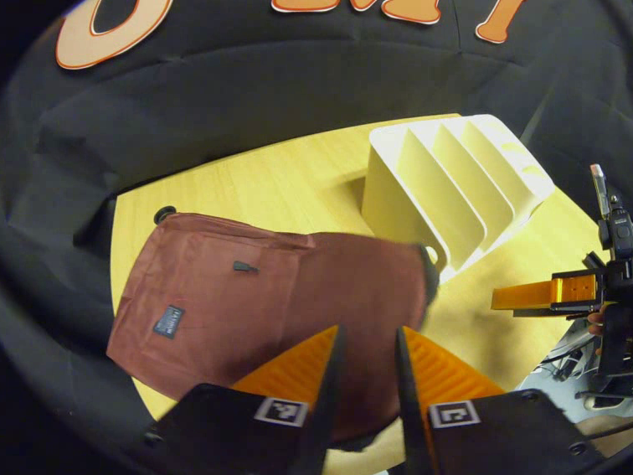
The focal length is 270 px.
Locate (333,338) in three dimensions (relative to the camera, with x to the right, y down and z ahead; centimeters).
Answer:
(0.7, 5.8, 12.8)

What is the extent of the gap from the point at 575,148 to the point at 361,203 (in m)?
1.056

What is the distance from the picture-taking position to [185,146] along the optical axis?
0.538 metres

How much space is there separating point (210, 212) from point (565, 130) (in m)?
1.335

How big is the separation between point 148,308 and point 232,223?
0.579 ft

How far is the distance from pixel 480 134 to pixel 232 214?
552mm

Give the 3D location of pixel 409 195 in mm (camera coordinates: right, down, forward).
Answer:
(127, -66, 349)

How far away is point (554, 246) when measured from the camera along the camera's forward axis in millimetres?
469

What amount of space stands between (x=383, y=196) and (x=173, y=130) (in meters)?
0.469

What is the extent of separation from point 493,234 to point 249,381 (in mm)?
484

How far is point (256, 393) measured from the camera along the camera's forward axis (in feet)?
0.269

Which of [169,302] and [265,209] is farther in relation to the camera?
[265,209]

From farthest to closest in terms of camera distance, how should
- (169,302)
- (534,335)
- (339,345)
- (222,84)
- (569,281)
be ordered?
(222,84) → (534,335) → (169,302) → (569,281) → (339,345)

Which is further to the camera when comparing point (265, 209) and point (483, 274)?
point (265, 209)

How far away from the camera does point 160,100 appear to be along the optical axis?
0.395 metres

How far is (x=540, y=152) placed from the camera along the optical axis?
33.29 inches

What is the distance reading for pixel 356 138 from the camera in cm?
71.0

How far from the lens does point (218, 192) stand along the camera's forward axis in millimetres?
588

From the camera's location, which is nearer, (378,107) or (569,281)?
(569,281)

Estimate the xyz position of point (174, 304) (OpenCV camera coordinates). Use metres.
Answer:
(-0.173, 0.091, 0.282)

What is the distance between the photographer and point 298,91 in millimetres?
514

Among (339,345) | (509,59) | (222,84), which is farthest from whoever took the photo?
(509,59)

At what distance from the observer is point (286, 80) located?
0.474 m
